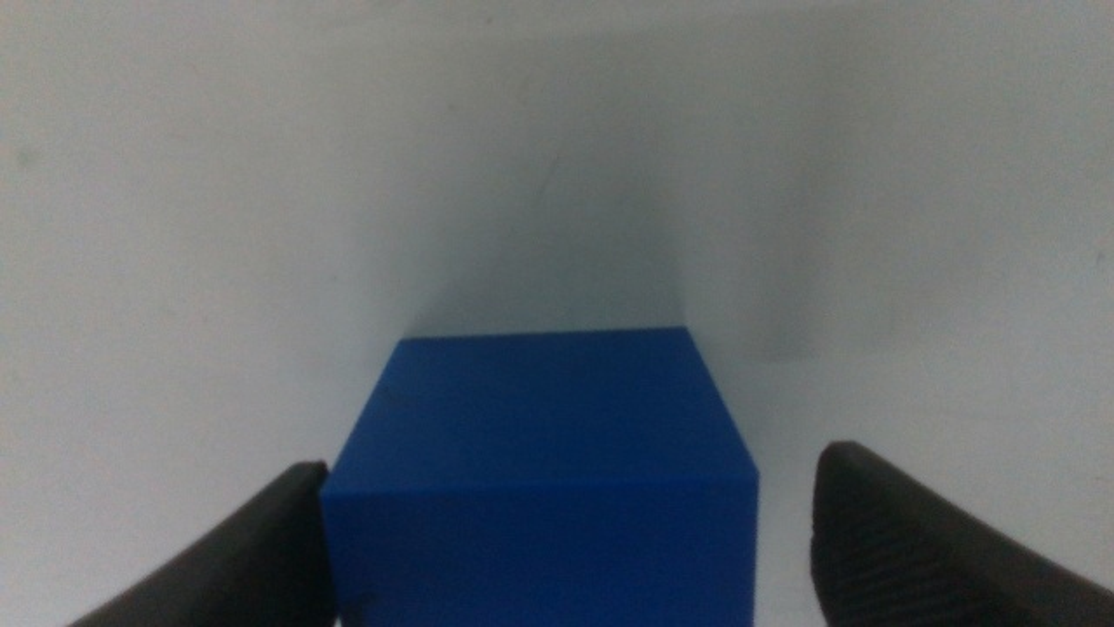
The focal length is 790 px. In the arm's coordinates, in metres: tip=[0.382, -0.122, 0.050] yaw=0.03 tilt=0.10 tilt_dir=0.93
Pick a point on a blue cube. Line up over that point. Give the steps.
Blue cube: at (540, 493)
Where the gripper would land: (582, 519)
Offset right in the picture: about -0.007 m
Offset up in the picture: about 0.012 m
Picture right, in the arm's axes = (cos(yaw), sin(yaw)) = (cos(0.03), sin(0.03)) = (1.000, 0.030)
Picture up, in the arm's axes = (-sin(yaw), cos(yaw)) = (-0.030, 1.000)
Move = offset right * picture right + offset up * picture up = -0.007 * (1.000, 0.030) + 0.012 * (-0.030, 1.000) = (-0.007, 0.012) m
Goal = tip + move = (0.382, -0.122) + (-0.007, 0.012) = (0.375, -0.110) m
Length of the move = sqrt((-0.007)^2 + 0.012^2) = 0.014 m
Lined up to begin with (within 0.02 m)? 0.014 < 0.02, so yes
